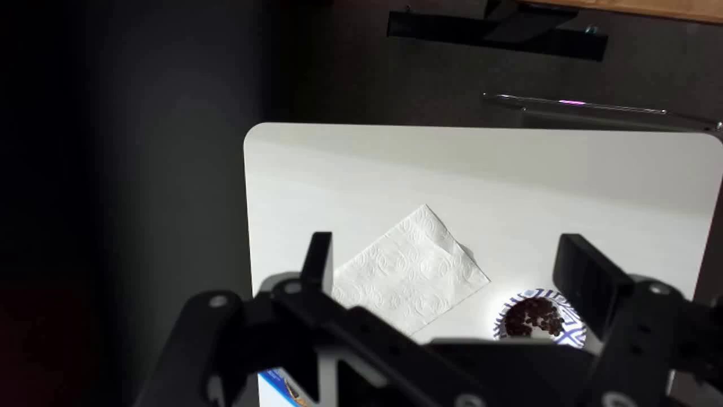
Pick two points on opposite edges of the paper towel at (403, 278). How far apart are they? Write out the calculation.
Physical size ~ 18.1 cm
Edge pixels: (376, 241), (434, 319)
Apparent size = sqrt((434 - 376)**2 + (319 - 241)**2) = 97 px
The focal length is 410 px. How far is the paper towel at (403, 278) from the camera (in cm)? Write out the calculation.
Distance from the camera = focal length * physical size / apparent size = 410 * 18.1 / 97 = 76.5 cm
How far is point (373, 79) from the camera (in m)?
1.330
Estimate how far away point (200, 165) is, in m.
0.989
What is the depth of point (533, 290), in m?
0.713
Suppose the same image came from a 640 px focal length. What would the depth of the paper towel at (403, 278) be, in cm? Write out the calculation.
Distance from the camera = focal length * physical size / apparent size = 640 * 18.1 / 97 = 119.4 cm
